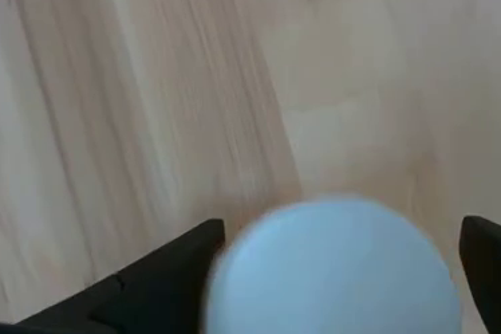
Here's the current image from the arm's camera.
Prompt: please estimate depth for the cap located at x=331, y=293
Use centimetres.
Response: 7.3 cm

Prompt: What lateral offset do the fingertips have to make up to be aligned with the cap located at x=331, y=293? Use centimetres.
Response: 0.5 cm left

